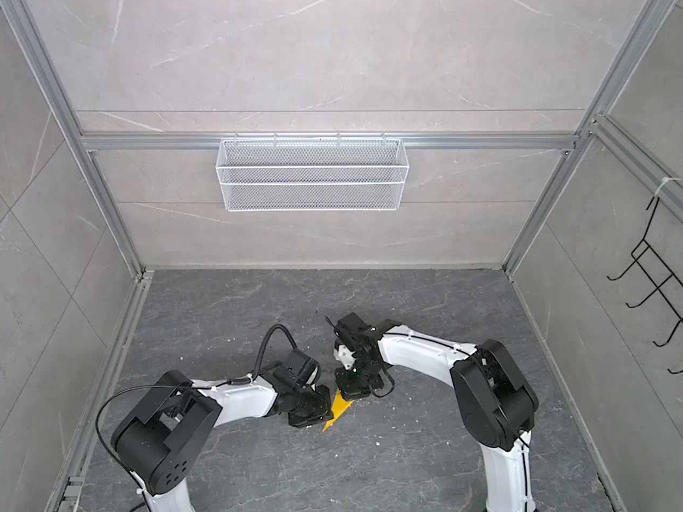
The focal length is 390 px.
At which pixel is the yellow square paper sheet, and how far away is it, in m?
(340, 405), 0.937 m
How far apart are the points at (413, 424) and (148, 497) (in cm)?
59.9
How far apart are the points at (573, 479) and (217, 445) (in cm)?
77.5
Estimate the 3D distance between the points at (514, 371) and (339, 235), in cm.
71.8
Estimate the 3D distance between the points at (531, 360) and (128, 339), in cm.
108.8
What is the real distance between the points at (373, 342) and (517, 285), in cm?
78.9
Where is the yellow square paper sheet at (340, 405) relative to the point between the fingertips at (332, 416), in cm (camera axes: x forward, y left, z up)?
2.9, -2.1, 1.7
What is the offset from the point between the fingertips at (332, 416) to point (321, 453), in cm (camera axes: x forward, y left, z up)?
-3.8, 2.6, -7.1
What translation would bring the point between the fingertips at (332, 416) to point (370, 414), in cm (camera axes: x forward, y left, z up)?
1.9, -9.0, -0.1
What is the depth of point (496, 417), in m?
0.530
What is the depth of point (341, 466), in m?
0.849
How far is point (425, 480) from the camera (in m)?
0.831
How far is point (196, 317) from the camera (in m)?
1.114
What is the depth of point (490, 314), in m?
1.130
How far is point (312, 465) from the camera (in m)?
0.851
